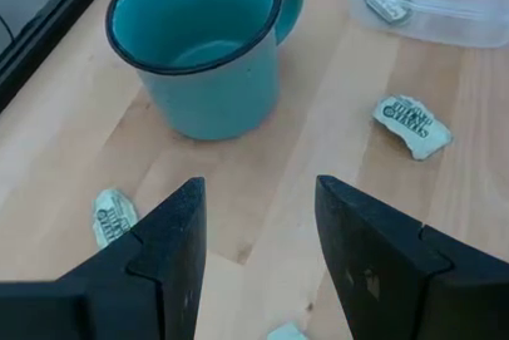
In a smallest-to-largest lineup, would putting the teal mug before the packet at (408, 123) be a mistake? yes
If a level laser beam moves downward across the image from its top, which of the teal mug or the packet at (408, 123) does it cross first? the teal mug
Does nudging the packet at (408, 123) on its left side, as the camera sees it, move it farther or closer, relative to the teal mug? farther
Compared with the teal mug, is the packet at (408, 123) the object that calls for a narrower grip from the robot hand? yes
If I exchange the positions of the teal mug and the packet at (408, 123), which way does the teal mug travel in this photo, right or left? right
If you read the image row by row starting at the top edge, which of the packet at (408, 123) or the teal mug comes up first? the teal mug
